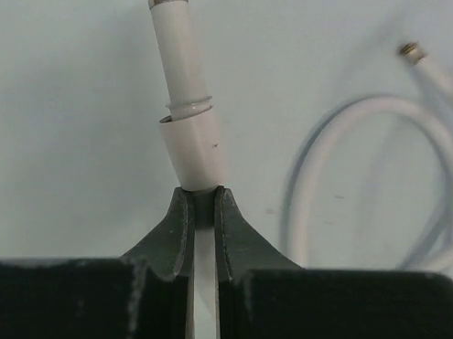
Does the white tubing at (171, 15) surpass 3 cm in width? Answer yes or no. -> No.
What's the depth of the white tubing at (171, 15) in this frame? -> I'd say 13 cm.
